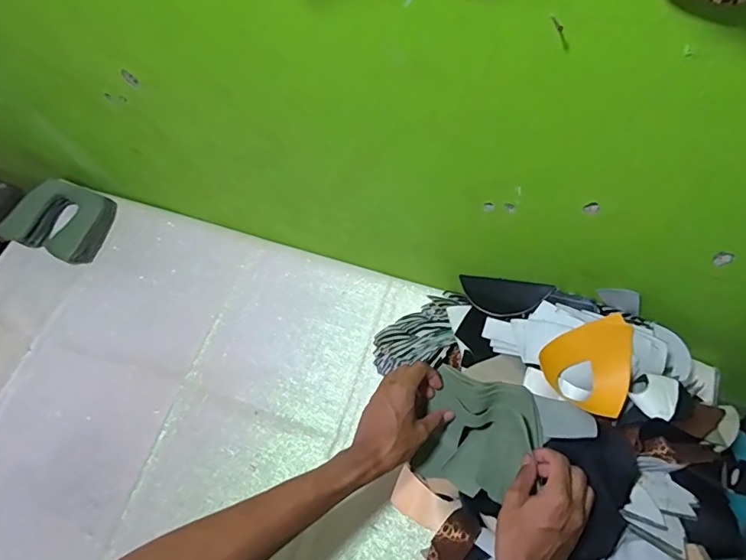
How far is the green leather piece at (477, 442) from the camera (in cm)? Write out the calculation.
Endpoints: (427, 406), (545, 441)
Physical span ≈ 14.7 cm
Span in the image = √((545 − 427)² + (441 − 406)²) = 123 px
Focal length ≈ 490 px
Distance = focal length × physical span ÷ span in the image = 490 × 14.7 ÷ 123 = 58.6 cm
